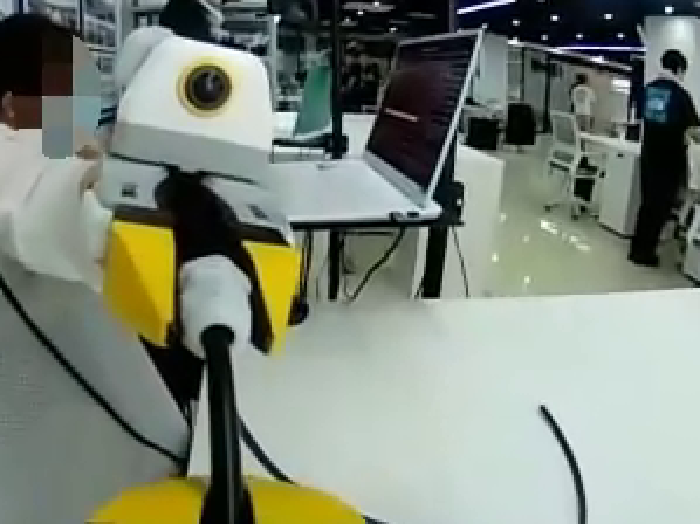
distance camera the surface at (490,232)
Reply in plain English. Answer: 218 centimetres.
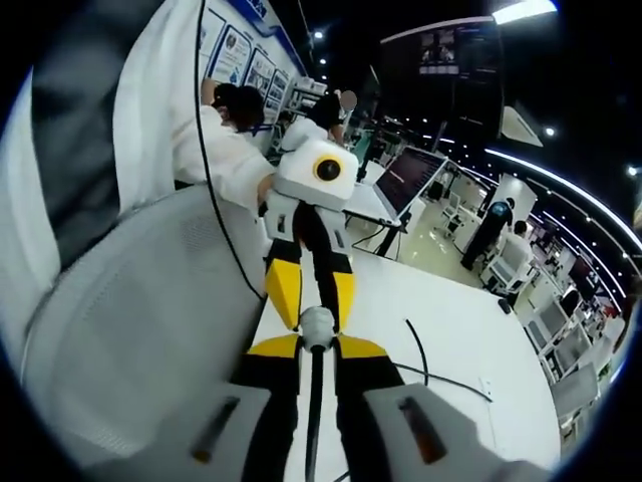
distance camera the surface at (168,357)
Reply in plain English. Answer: 17 centimetres.
